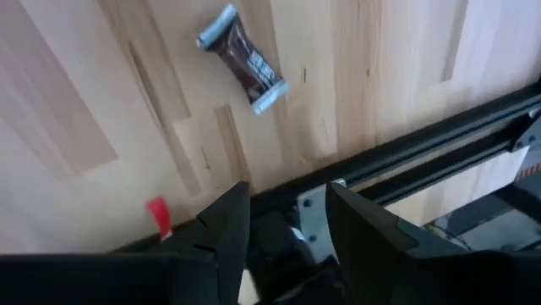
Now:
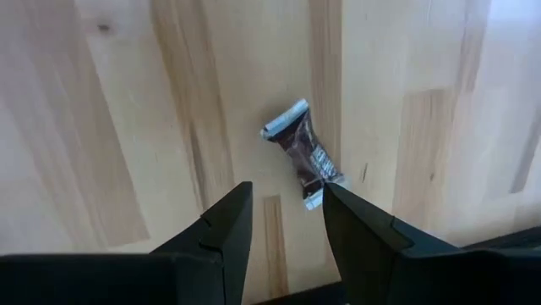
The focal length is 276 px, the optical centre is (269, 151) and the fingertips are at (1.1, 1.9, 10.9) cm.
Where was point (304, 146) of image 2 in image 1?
[239, 52]
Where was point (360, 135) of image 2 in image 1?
[293, 37]
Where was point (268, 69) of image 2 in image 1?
out of view
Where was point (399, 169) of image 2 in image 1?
[336, 68]
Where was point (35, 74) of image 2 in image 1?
out of view
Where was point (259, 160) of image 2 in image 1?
[203, 72]
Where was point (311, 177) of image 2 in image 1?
[253, 83]
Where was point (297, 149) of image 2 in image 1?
[233, 55]
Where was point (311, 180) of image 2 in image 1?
[254, 86]
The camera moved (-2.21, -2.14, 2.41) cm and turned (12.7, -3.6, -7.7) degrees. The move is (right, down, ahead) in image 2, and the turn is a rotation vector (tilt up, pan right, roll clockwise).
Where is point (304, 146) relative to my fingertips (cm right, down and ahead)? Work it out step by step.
Same point in image 1: (239, 52)
Lens distortion: small
With the camera's turn undone = (239, 52) rotated by (-12.7, 3.6, 7.7) degrees = (266, 115)
Shift in x = 266 - 304 = -38 px
Pixels from centre = 266 - 269 = -3 px
Depth = (focal length × move right - pixels from centre × move ahead) / shift = (276 × (-2.21) - (-3) × 2.41) / (-38) = (-609.96 - (-7.23)) / (-38) = -602.73 / (-38) = 15.9 cm
Right of the camera = (x - centre x) × depth / focal length = (304 - 269) × 15.9 / 276 = 2.0 cm
Down from the camera = (y - centre y) × depth / focal length = (146 - 151) × 15.9 / 276 = -0.3 cm
From the fingertips = (right, down, depth) - fingertips = (2.0, -0.3, 15.9) - (1.1, 1.9, 10.9) = (0.9, -2.2, 5.0) cm
Between the fingers? no
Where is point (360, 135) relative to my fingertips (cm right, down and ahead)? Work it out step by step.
Same point in image 1: (293, 37)
Lens distortion: small
With the camera's turn undone = (293, 37) rotated by (-12.7, 3.6, 7.7) degrees = (319, 108)
Shift in x = 319 - 360 = -41 px
Pixels from centre = 319 - 269 = 50 px
Depth = (focal length × move right - pixels from centre × move ahead) / shift = (276 × (-2.21) - 50 × 2.41) / (-41) = (-609.96 - 120.5) / (-41) = -730.46 / (-41) = 17.8 cm
Right of the camera = (x - centre x) × depth / focal length = (360 - 269) × 17.8 / 276 = 5.9 cm
Down from the camera = (y - centre y) × depth / focal length = (135 - 151) × 17.8 / 276 = -1.0 cm
From the fingertips = (right, down, depth) - fingertips = (5.9, -1.0, 17.8) - (1.1, 1.9, 10.9) = (4.8, -2.9, 6.9) cm
Between the fingers? no
